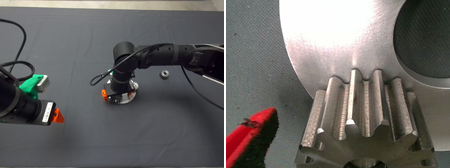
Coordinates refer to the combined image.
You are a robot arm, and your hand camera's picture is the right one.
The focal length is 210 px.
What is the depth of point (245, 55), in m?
0.10
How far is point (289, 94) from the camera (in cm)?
10.6
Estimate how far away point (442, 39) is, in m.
0.09
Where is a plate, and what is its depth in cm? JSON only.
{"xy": [340, 12], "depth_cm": 7.5}
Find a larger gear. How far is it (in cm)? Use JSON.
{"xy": [367, 140], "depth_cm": 6.8}
